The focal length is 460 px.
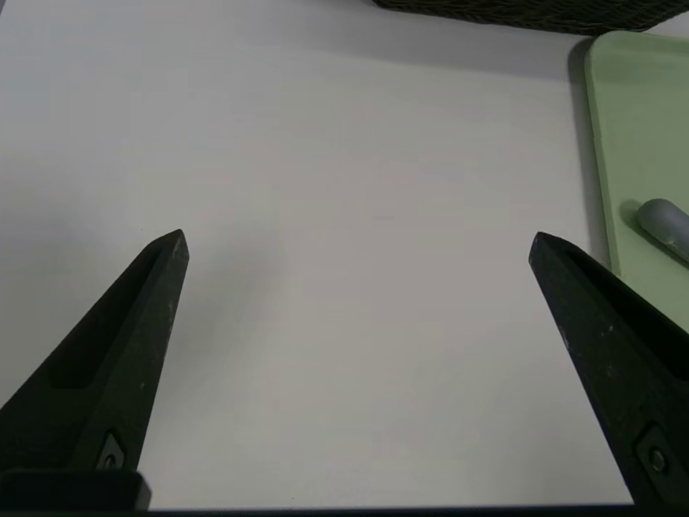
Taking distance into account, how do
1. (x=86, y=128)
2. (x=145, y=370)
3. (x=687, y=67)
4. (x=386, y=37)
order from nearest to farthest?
(x=145, y=370) < (x=86, y=128) < (x=386, y=37) < (x=687, y=67)

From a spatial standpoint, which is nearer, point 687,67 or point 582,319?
point 582,319

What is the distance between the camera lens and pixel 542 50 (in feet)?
1.218

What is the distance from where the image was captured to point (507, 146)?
0.335m

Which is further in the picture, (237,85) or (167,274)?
(237,85)

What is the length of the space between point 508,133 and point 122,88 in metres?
0.272

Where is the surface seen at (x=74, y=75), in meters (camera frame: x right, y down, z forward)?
(-0.184, -0.124, 0.305)

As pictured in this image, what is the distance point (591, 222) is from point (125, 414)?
32.5 centimetres

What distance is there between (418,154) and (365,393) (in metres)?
0.164

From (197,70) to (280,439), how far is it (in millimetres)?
250

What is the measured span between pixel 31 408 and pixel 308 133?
272 mm

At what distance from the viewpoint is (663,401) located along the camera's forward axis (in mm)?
78

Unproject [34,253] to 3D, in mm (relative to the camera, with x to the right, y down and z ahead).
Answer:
(-183, -3, 263)

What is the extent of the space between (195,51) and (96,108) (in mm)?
80

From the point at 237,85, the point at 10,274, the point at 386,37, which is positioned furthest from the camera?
the point at 386,37

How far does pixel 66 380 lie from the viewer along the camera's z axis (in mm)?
74

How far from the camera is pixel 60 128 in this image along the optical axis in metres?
0.291

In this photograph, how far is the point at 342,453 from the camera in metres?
0.252

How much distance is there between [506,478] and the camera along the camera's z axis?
26.0cm

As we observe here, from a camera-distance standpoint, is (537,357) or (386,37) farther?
(386,37)

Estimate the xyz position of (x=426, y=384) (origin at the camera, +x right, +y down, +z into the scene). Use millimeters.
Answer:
(48, 73, 271)

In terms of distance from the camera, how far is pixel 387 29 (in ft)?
1.169

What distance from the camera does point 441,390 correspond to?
0.271 m
